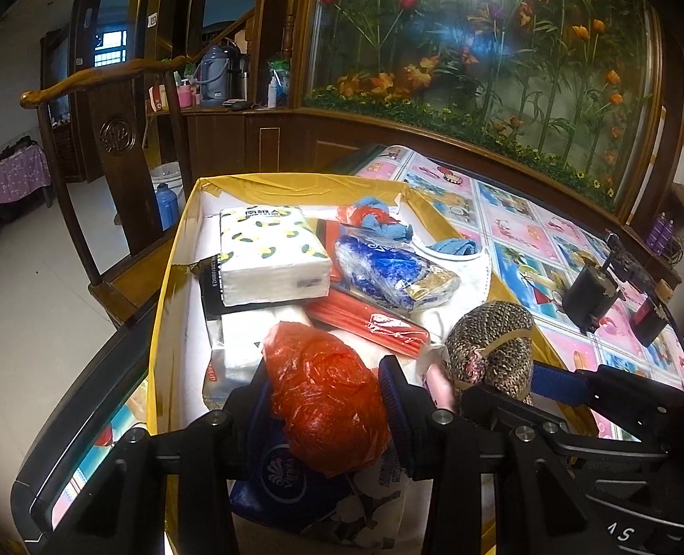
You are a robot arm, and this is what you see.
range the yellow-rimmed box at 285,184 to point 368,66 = 123.1 cm
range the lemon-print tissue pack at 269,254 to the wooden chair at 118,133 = 68.9 cm
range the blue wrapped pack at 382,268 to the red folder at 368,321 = 4.1 cm
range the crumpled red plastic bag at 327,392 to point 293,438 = 2.1 cm
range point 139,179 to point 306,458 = 75.0 cm
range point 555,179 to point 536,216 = 91.9 cm
